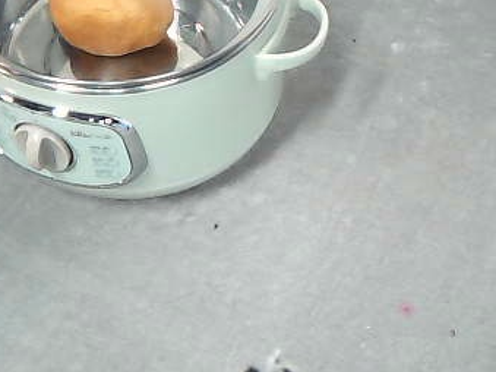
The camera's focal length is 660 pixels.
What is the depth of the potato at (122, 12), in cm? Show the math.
Real size ≈ 9.0 cm
Edge pixels: (50, 12), (173, 12)
Apparent size = 173 - 50 = 123 px
Distance from the camera = focal length * real size / apparent size = 660 * 9.0 / 123 = 48.3 cm
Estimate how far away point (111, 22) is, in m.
0.486
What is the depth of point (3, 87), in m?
0.413
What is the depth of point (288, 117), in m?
0.569
